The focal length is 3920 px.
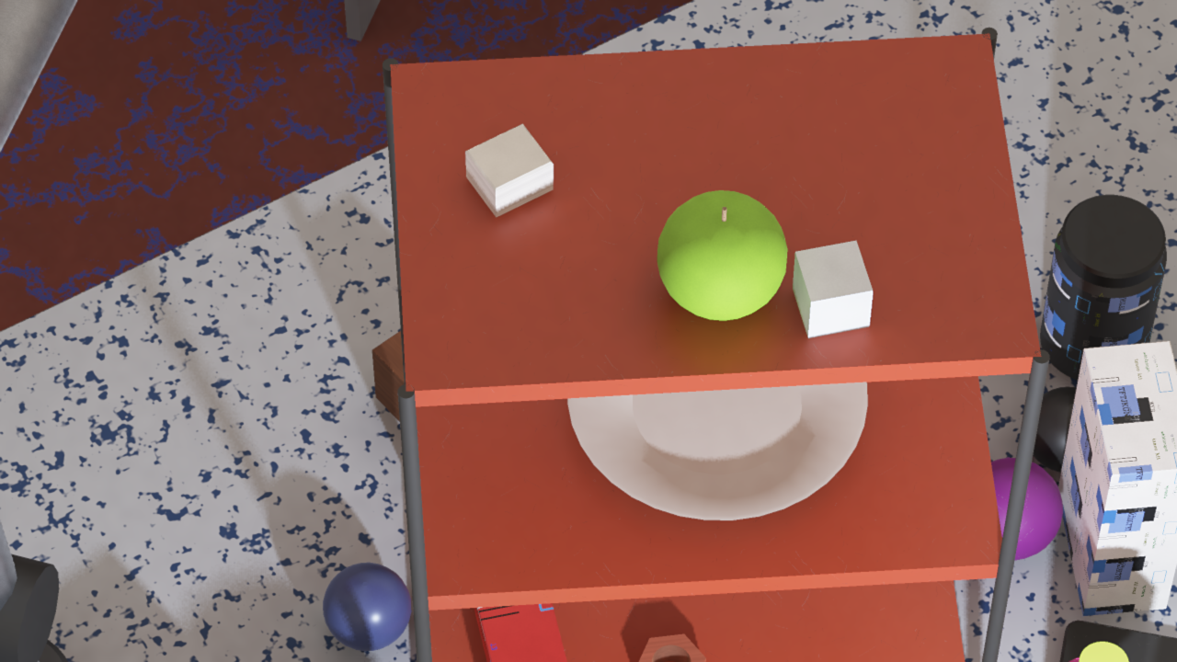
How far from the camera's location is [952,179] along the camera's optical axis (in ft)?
7.159

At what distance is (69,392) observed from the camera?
2.637m

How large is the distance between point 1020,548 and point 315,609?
45.7 centimetres

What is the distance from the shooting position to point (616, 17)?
3.772m

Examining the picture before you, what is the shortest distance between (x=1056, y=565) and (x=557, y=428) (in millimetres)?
400

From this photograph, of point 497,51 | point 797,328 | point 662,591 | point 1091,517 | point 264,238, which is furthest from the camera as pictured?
point 497,51

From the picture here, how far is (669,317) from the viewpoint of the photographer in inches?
83.80

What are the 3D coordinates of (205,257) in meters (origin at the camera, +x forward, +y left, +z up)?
(2.701, 0.264, 0.050)

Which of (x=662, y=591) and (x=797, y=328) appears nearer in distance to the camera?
(x=797, y=328)

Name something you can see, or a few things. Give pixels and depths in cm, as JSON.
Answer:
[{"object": "cube", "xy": [832, 289], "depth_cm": 209.8}, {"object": "jar", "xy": [1102, 279], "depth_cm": 254.2}]

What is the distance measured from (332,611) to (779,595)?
289mm

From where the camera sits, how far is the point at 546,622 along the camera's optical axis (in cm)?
248.8

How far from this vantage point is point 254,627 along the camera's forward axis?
2.533 meters

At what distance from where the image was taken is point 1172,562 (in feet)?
8.177

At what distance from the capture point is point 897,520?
7.572ft

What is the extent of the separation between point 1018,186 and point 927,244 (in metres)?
0.593

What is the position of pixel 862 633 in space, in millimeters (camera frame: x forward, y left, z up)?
(2513, -176, -194)

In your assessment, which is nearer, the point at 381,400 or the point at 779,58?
the point at 779,58
